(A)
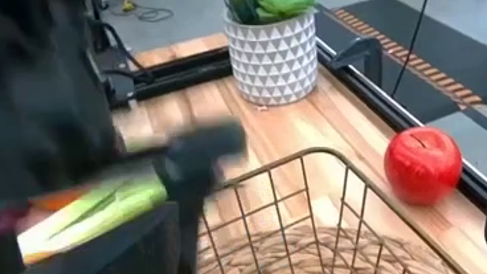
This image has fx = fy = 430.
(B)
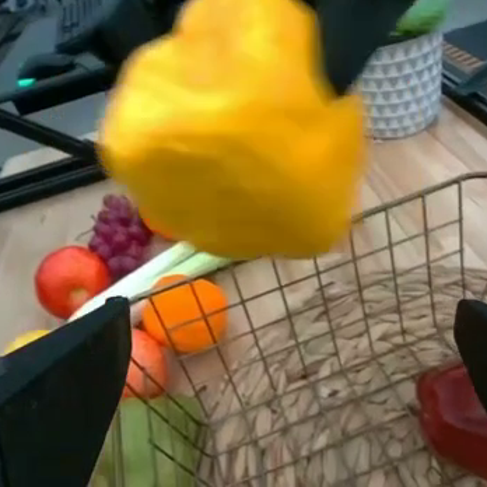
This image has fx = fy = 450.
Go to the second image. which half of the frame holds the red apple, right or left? Left.
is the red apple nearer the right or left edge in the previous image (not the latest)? Right.
